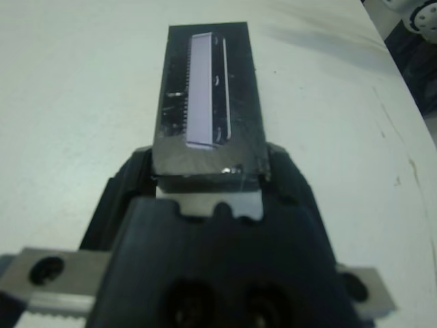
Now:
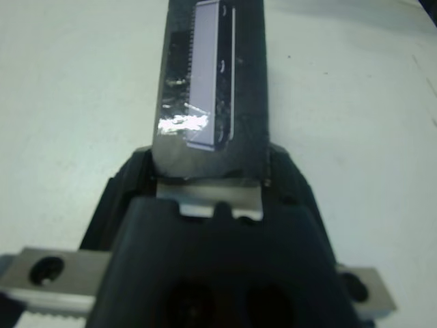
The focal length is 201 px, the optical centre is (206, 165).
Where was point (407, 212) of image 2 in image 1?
[347, 188]
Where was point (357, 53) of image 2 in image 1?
[325, 80]
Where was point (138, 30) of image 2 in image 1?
[162, 39]
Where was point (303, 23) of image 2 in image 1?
[288, 54]
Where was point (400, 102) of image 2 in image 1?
[353, 117]
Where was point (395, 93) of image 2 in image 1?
[350, 110]
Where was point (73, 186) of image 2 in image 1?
[100, 135]
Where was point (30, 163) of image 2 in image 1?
[67, 115]
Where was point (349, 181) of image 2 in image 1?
[306, 161]
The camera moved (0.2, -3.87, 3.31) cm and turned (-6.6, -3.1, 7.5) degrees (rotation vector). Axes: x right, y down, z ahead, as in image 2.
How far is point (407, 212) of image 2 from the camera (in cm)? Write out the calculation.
In image 1: (347, 188)
Lens distortion: too large to triangulate
Estimated depth ≈ 10.3 cm
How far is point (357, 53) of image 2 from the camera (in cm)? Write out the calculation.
In image 1: (325, 80)
Lens distortion: small
With the camera's turn undone = (325, 80) rotated by (6.6, 3.1, -7.5) degrees = (333, 30)
Disparity in x = 333 - 357 = -24 px
Pixels from centre = 333 - 206 = 127 px
Depth = (focal length * move right - pixels from centre * move ahead) / disparity = (201 * 0.2 - 127 * 3.31) / (-24) = (40.2 - 420.37) / (-24) = -380.17 / (-24) = 15.8 cm
